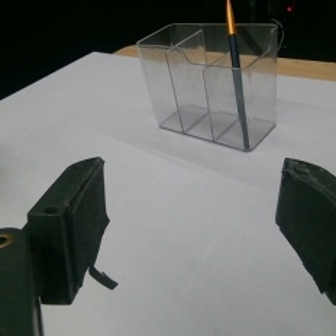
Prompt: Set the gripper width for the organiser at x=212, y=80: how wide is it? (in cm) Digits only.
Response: 13.2

